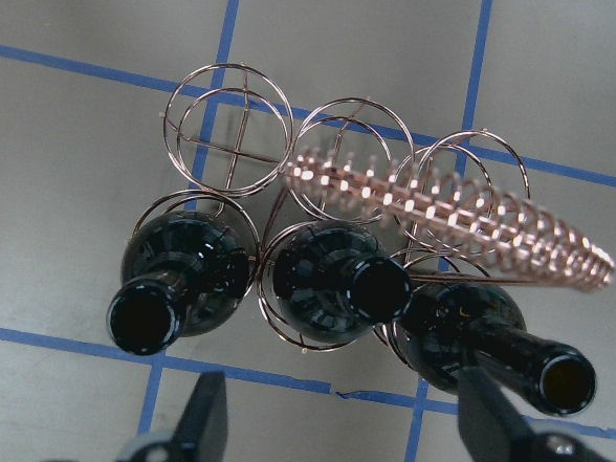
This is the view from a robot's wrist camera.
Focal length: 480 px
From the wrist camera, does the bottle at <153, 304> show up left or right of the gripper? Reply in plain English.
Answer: The bottle at <153, 304>? left.
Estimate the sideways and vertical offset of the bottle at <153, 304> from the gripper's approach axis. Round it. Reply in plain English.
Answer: Shift 7 cm left and 2 cm up.
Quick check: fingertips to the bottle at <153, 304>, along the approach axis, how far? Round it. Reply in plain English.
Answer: 2 cm along the approach axis.
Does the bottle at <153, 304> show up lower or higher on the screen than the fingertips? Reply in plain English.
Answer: In the image, the bottle at <153, 304> appears higher than the fingertips.
